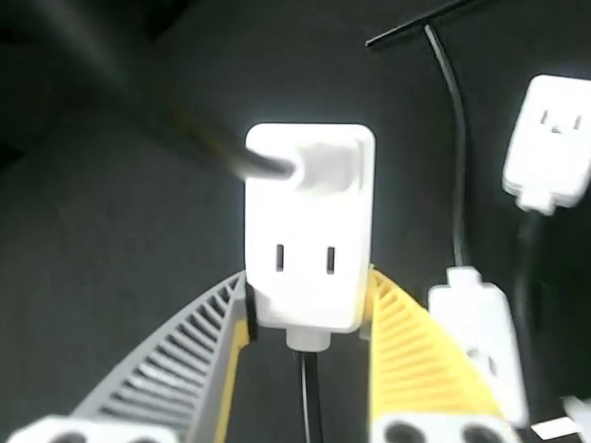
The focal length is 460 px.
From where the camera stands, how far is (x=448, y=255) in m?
0.21

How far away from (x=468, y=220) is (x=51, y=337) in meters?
0.24

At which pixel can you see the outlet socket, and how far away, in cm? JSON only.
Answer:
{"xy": [310, 237], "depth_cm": 12.2}

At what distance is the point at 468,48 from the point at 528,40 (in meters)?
0.03

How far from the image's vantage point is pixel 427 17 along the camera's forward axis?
0.794 feet

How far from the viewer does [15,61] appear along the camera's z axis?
330mm

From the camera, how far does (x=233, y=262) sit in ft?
0.81

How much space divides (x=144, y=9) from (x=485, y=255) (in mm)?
267

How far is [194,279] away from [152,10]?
0.614 ft

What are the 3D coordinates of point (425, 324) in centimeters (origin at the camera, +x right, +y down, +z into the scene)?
(3.1, 2.4, 10.9)

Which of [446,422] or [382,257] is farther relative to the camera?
[382,257]

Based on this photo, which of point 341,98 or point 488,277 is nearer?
point 488,277

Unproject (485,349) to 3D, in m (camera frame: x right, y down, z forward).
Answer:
(0.073, 0.049, 0.177)

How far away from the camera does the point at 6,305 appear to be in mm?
293

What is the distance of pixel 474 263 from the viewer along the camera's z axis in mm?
205

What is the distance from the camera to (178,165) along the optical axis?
0.899ft

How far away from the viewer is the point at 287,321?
0.409 ft

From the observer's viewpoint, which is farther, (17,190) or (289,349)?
(17,190)
